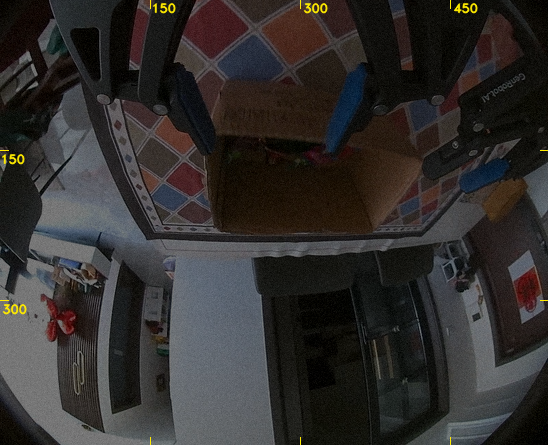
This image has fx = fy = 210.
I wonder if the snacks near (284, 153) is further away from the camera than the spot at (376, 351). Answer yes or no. no
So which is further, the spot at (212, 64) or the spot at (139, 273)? the spot at (139, 273)
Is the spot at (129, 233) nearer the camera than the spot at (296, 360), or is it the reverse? the spot at (296, 360)
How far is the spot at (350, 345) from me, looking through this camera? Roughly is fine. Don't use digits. two hundred eighty-four centimetres
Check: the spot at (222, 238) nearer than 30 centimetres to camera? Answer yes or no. no
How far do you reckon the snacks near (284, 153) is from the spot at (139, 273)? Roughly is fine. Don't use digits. three hundred fifteen centimetres
